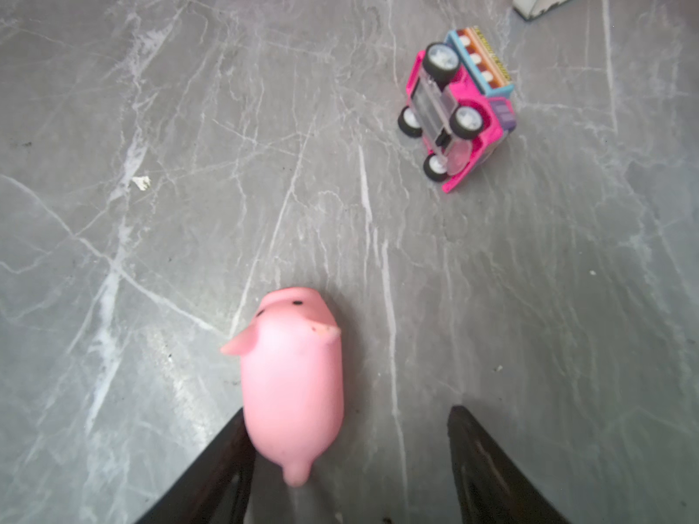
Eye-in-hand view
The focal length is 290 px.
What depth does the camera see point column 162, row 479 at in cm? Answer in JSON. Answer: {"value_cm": 9.8}
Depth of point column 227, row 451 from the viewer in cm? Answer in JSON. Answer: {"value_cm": 7.6}
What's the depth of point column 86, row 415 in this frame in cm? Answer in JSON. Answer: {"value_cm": 10.2}
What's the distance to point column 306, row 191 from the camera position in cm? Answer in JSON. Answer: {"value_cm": 12.1}
